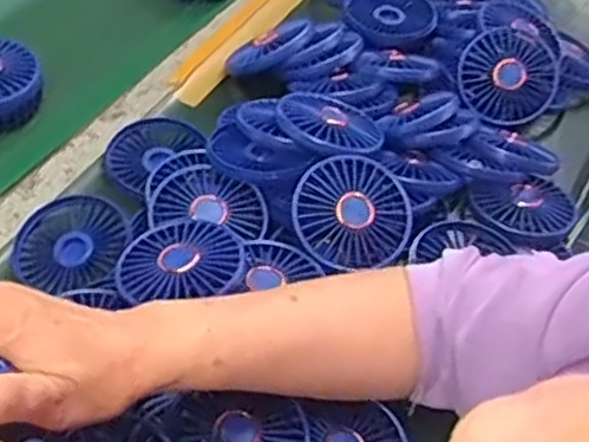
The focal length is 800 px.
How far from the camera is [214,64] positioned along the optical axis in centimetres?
72.8

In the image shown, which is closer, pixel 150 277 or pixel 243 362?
pixel 243 362

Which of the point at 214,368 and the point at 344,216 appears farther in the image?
the point at 344,216

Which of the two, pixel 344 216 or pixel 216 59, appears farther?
pixel 216 59

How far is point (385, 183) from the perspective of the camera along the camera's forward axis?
1.964 feet

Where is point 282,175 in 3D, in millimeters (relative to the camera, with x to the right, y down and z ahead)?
(-9, -34, 597)

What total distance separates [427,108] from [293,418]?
0.298 m

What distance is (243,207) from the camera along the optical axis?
1.979 feet

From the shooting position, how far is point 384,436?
1.661 feet

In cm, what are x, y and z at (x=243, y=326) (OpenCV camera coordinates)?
(-2.7, 5.7, 43.0)

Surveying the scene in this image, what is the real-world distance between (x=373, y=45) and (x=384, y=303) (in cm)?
33.0

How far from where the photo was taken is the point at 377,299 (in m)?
0.477

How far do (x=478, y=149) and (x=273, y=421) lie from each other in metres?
0.293

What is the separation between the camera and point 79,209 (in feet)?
1.968

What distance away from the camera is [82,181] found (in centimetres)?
63.2

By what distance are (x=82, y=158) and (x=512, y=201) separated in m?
0.353

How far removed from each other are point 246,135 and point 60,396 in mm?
311

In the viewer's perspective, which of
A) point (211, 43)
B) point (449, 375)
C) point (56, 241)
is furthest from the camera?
point (211, 43)

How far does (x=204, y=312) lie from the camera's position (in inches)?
16.87

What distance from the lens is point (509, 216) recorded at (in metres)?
0.647

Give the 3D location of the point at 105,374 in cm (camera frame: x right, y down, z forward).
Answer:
(-8.9, 7.2, 37.6)

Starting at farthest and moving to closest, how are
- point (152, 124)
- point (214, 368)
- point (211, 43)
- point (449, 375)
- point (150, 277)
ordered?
point (211, 43), point (152, 124), point (150, 277), point (449, 375), point (214, 368)

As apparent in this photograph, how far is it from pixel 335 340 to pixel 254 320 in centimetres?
5.1
